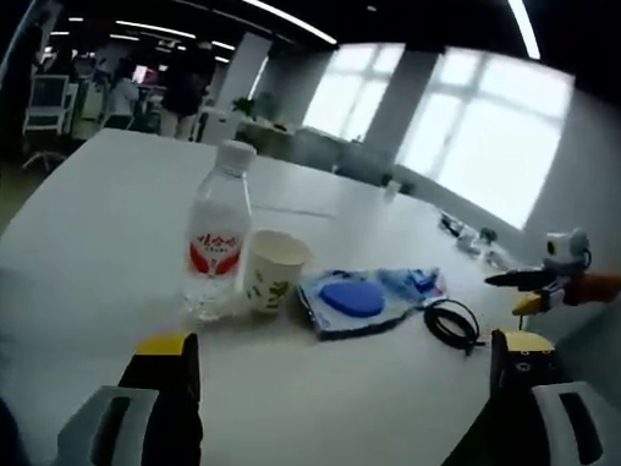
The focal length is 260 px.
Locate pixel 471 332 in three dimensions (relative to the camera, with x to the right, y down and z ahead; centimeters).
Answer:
(27.9, 18.0, 37.0)

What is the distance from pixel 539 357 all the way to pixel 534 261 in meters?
2.462

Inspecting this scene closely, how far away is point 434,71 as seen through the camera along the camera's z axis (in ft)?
8.059

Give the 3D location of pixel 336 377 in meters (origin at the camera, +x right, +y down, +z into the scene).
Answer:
(0.024, 0.150, 0.238)

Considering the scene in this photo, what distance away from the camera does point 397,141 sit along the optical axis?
289.1 centimetres

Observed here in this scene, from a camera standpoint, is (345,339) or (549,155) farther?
(549,155)

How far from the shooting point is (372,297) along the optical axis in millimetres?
380

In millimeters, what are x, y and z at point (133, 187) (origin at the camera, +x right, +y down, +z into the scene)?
(-362, -87, 431)

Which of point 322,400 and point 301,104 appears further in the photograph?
point 301,104

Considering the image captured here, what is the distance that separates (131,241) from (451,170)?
2.764 meters

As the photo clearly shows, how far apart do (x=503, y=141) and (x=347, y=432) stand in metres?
2.716

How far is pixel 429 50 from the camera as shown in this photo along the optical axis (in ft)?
8.074

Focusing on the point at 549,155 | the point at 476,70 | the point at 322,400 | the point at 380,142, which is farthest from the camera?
the point at 380,142

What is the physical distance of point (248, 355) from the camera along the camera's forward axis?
23.0 centimetres

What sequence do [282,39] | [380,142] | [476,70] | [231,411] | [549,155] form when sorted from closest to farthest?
[231,411], [549,155], [476,70], [380,142], [282,39]

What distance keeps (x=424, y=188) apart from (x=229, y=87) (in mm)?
4489

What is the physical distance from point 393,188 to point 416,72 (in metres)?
2.237

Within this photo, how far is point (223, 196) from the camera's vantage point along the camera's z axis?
19.9 centimetres

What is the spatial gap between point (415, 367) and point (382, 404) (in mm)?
87

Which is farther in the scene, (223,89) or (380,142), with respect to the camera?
(223,89)

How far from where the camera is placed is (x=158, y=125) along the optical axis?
249.3 cm

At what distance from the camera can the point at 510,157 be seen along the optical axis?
1837mm

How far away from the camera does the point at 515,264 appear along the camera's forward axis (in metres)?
1.130
